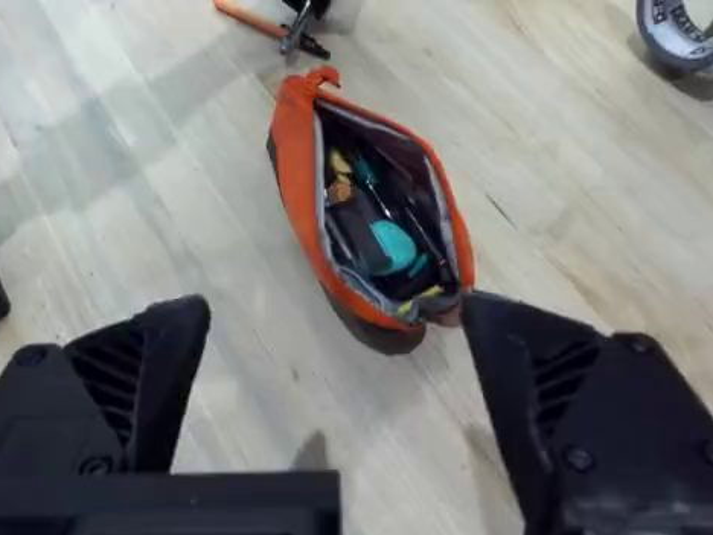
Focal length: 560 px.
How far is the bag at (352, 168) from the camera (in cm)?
40.9
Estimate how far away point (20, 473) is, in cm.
10.8
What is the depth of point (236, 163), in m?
0.50
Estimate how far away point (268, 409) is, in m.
0.41
